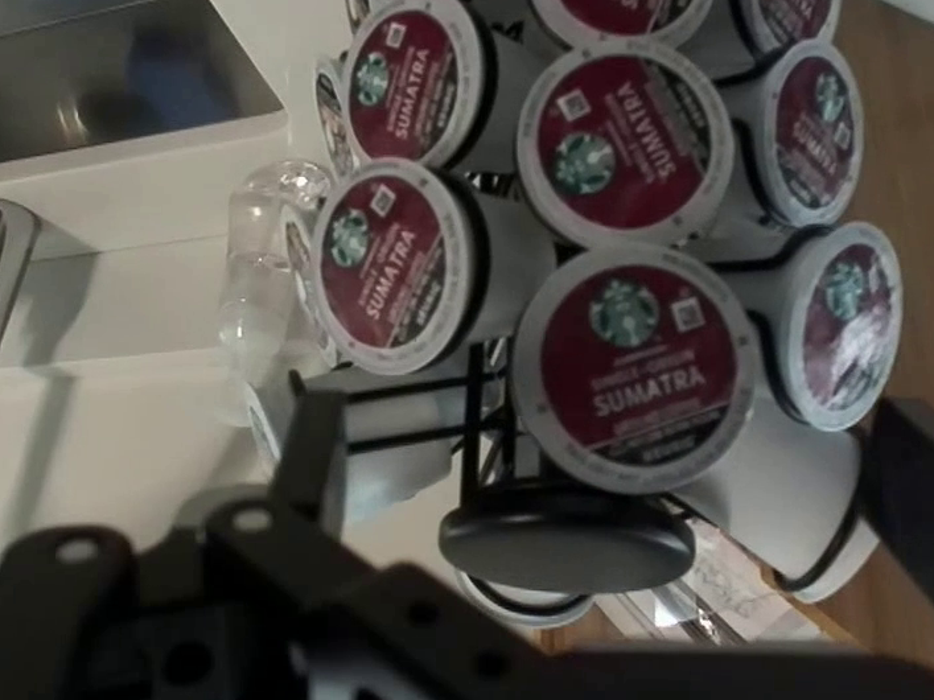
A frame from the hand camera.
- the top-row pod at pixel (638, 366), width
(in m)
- Something like 0.05 metres.
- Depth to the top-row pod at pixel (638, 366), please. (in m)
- Roughly 0.19 metres from the viewpoint.
